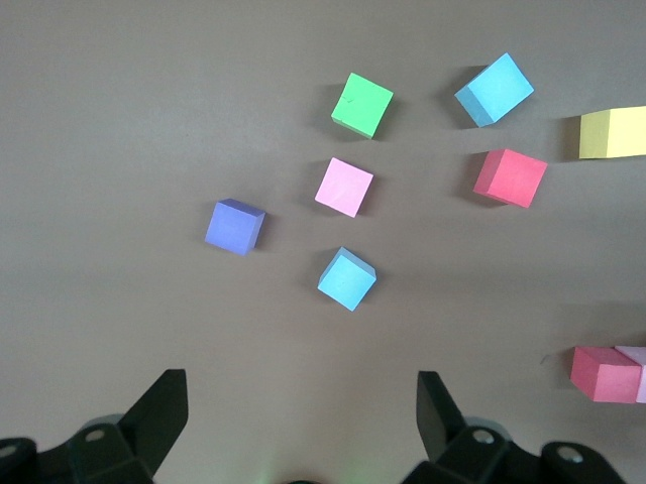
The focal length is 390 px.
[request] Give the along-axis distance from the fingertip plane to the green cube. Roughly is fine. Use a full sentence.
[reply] Along where the gripper points, the separation between its tips and the green cube is 36 centimetres.
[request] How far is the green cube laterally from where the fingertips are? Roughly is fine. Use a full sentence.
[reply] In the left-right direction, the green cube is displaced from the claw by 6 centimetres to the right.
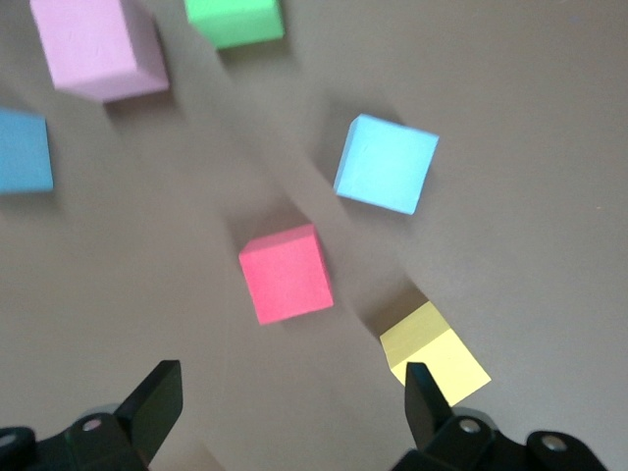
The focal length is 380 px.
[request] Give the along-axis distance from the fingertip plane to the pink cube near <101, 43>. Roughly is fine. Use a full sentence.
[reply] Along where the gripper points, the separation between its tips and the pink cube near <101, 43> is 12 centimetres.
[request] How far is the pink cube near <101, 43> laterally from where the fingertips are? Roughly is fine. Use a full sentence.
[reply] In the left-right direction, the pink cube near <101, 43> is displaced from the claw by 14 centimetres to the left.
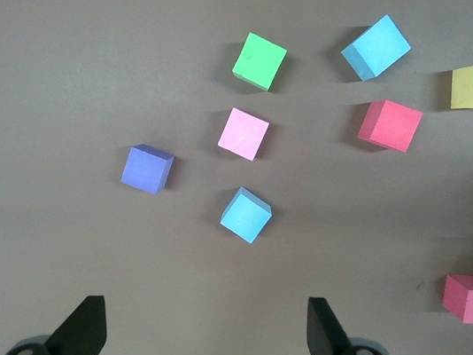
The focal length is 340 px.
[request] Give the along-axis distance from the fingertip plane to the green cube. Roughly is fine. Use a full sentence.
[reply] Along where the gripper points, the separation between its tips and the green cube is 35 centimetres.
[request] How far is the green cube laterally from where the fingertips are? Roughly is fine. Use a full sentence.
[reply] In the left-right direction, the green cube is displaced from the claw by 6 centimetres to the right.
